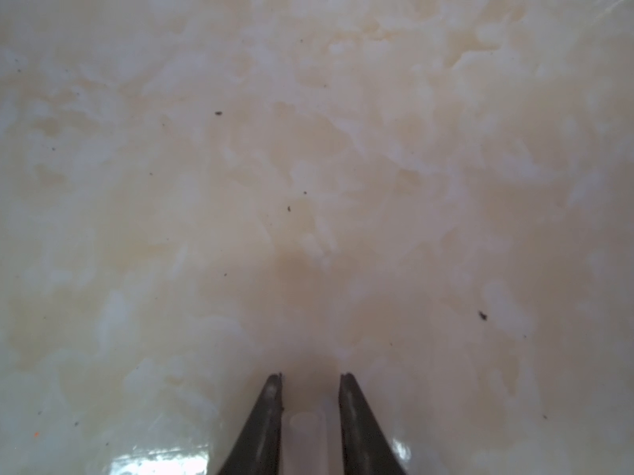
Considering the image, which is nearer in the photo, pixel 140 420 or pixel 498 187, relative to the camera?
pixel 140 420

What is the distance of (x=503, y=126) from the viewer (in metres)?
0.119

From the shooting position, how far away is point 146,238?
0.328 ft

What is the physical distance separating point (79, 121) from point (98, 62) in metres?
0.024

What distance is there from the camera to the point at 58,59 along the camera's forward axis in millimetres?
104

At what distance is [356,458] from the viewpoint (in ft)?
0.211

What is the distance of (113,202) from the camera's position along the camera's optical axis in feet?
0.328

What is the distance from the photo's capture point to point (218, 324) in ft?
0.325

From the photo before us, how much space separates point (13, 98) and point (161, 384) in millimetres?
118

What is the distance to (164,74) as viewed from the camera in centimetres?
10.7

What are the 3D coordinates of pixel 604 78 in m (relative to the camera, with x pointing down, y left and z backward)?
(-0.069, -0.133, -0.126)

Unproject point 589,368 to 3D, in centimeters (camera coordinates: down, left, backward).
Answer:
(5.0, -11.1, -11.1)

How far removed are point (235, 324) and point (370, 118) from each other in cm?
9.6

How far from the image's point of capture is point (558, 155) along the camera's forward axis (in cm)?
12.0

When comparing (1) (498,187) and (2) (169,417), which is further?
(1) (498,187)

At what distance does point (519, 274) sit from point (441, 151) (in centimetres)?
5.8
